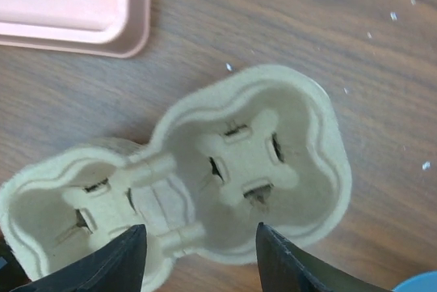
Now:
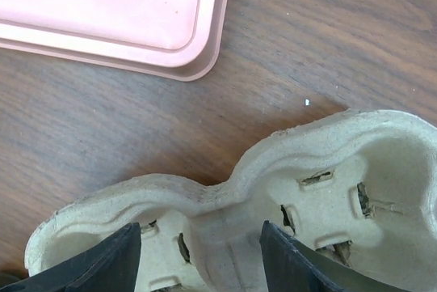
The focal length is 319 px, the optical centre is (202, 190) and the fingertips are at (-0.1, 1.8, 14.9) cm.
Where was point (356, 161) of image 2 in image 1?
[268, 114]
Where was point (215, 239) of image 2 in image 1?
[142, 184]
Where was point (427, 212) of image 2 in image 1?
[311, 149]
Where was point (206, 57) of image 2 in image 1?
[136, 34]
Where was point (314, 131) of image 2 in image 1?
[208, 87]
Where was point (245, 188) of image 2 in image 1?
[160, 140]
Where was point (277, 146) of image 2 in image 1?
[180, 103]
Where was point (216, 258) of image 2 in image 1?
[145, 200]
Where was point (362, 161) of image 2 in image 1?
[273, 113]
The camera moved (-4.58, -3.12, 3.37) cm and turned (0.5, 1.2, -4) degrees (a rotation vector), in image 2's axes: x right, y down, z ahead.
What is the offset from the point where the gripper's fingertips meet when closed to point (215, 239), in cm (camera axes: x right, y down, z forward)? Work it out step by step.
Same point in image 1: (142, 184)
Lens distortion: small
With the camera's turn undone = (142, 184) rotated by (-0.5, -1.2, 4) degrees = (136, 182)
Shift in x = 136 - 215 = -79 px
Pixels from centre = 136 - 202 = -66 px
Depth = (focal length × move right - pixels from centre × move ahead) / shift = (319 × (-4.58) - (-66) × 3.37) / (-79) = (-1461.02 - (-222.42)) / (-79) = -1238.6 / (-79) = 15.7 cm
Right of the camera = (x - centre x) × depth / focal length = (215 - 202) × 15.7 / 319 = 0.6 cm
Down from the camera = (y - centre y) × depth / focal length = (239 - 190) × 15.7 / 319 = 2.4 cm
Offset = (right, down, depth) - fingertips = (0.6, 2.4, 15.7) - (-0.1, 1.8, 14.9) = (0.7, 0.6, 0.8) cm
Would closing now pinch that exact spot? yes
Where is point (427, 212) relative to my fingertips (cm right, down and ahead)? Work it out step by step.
Same point in image 1: (311, 149)
Lens distortion: small
With the camera's turn undone = (311, 149) rotated by (-0.5, -1.2, 4) degrees = (306, 160)
Shift in x = 306 - 427 = -121 px
Pixels from centre = 306 - 202 = 104 px
Depth = (focal length × move right - pixels from centre × move ahead) / shift = (319 × (-4.58) - 104 × 3.37) / (-121) = (-1461.02 - 350.48) / (-121) = -1811.5 / (-121) = 15.0 cm
Right of the camera = (x - centre x) × depth / focal length = (427 - 202) × 15.0 / 319 = 10.6 cm
Down from the camera = (y - centre y) × depth / focal length = (212 - 190) × 15.0 / 319 = 1.0 cm
Offset = (right, down, depth) - fingertips = (10.6, 1.0, 15.0) - (-0.1, 1.8, 14.9) = (10.7, -0.8, 0.1) cm
Would closing now pinch that exact spot? no
